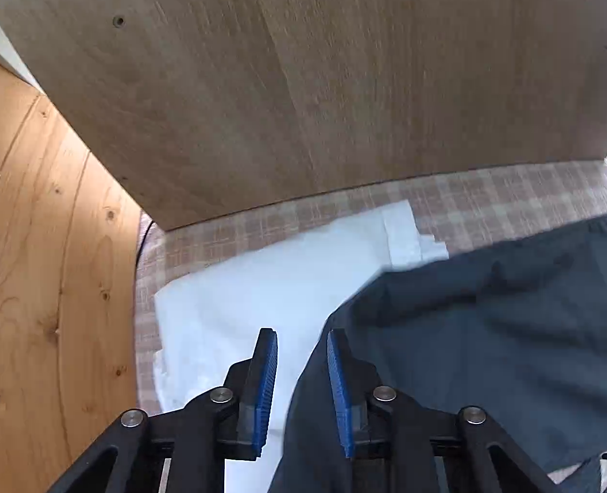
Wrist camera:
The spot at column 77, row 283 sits 8.6 inches from the camera.
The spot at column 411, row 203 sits 9.8 inches from the camera.
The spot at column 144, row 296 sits 11.0 inches from the camera.
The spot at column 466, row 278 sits 7.4 inches from the camera.
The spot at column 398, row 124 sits 8.6 inches from the camera.
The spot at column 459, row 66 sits 6.7 inches from the camera.
